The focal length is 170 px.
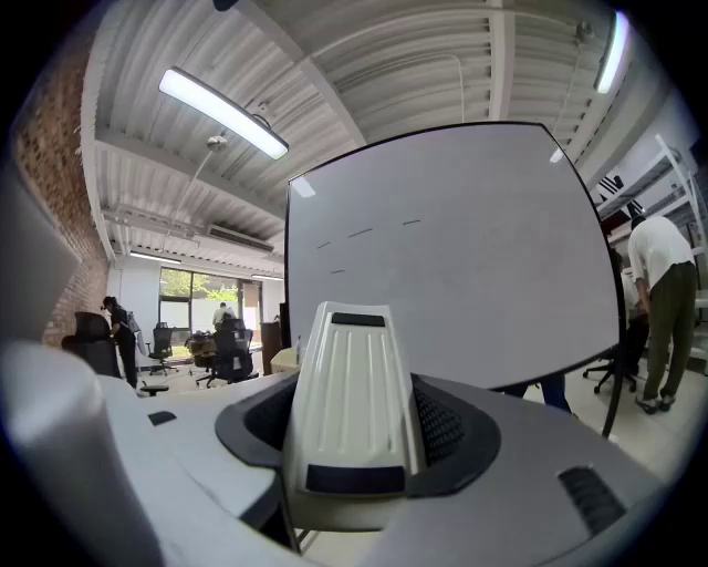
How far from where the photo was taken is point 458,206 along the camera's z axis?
0.410m

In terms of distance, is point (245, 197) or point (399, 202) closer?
point (399, 202)

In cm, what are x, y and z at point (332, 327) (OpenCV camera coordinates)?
(-1.3, 2.4, 9.0)

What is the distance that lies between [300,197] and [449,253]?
0.606m

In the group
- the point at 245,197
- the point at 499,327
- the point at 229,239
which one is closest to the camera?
the point at 499,327

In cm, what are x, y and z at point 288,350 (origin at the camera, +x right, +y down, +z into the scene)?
(-22.2, 22.2, 50.7)

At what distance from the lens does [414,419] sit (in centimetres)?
6.2

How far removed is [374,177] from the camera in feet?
1.712

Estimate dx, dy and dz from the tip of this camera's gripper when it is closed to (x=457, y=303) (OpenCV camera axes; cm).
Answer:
(26.3, -0.1, 27.6)

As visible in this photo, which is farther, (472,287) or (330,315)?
(472,287)

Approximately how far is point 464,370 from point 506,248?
335mm

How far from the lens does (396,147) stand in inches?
19.99

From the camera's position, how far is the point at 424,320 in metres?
0.407

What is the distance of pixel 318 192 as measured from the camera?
0.607 metres

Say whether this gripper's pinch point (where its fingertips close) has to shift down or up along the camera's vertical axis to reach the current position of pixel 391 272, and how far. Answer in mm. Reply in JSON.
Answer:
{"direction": "up", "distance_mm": 81}

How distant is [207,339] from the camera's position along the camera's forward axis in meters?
2.040

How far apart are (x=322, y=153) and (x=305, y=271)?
1.952 meters

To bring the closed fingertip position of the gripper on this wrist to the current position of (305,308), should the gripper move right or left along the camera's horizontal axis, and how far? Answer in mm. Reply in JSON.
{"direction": "left", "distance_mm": 161}

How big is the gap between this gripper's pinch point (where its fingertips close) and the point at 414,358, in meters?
0.364

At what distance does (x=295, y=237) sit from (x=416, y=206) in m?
0.443

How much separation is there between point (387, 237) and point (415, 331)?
27.4cm

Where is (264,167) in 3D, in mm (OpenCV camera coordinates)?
(-1171, -1491, 1752)

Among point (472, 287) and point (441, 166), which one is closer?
point (472, 287)

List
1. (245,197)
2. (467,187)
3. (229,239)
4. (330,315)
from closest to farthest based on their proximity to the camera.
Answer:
1. (330,315)
2. (467,187)
3. (245,197)
4. (229,239)

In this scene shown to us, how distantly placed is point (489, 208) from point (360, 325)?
0.525m

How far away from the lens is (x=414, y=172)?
1.548ft

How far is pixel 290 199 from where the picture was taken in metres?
0.664
